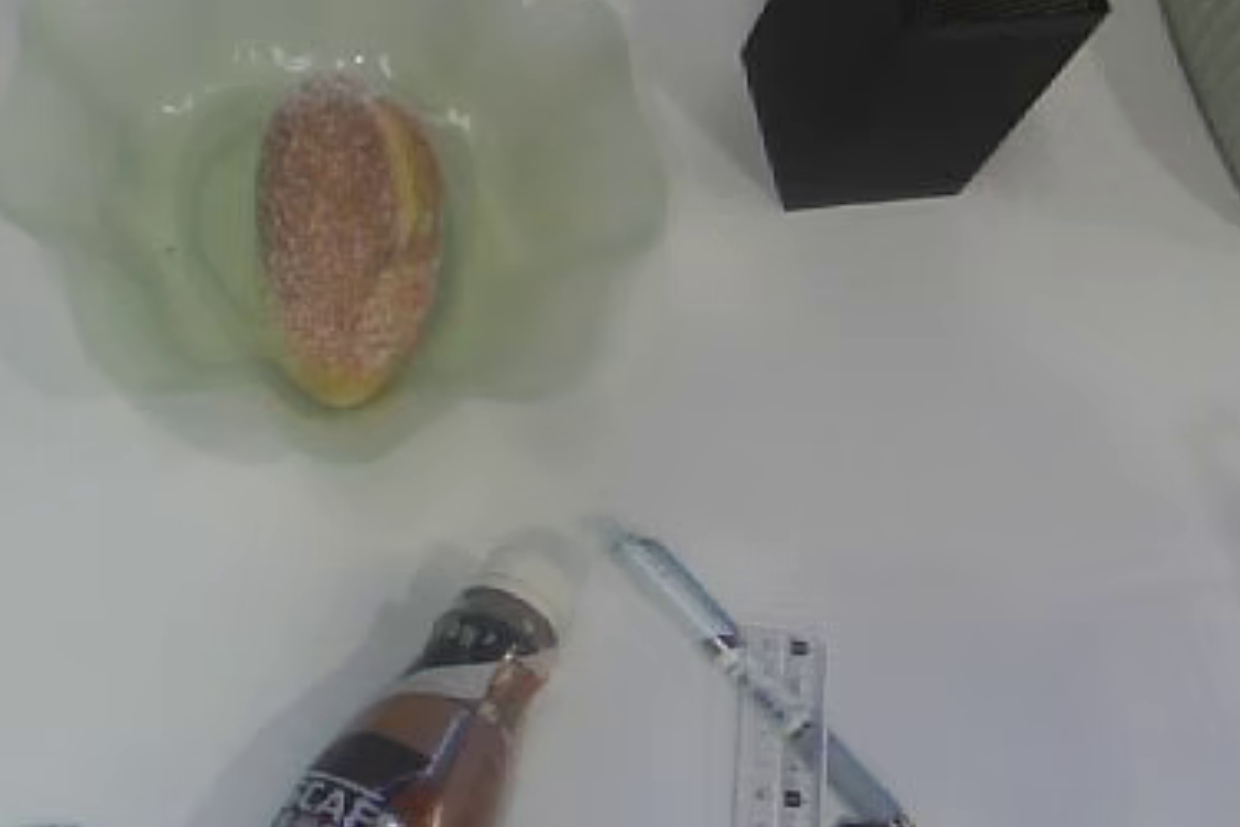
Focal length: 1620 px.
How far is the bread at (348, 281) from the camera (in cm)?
53.0
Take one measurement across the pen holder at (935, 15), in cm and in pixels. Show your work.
Physical size ~ 12.4 cm
Opposite edges: (755, 32), (1104, 0)
Size in the image = sqrt((1104 - 755)**2 + (32 - 0)**2) = 350 px
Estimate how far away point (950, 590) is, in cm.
55.7
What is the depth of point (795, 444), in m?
0.569
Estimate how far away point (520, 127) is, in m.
0.580
